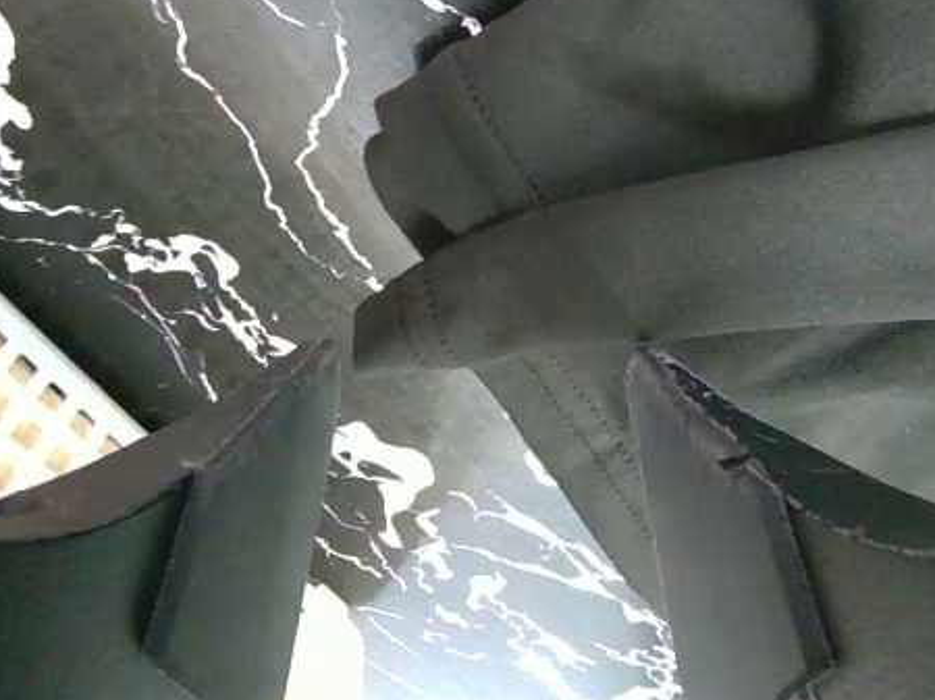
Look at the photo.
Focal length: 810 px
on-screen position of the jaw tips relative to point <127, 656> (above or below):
above
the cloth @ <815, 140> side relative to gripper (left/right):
right
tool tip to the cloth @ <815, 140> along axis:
1.4cm
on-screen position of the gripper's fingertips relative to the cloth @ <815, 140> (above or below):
below
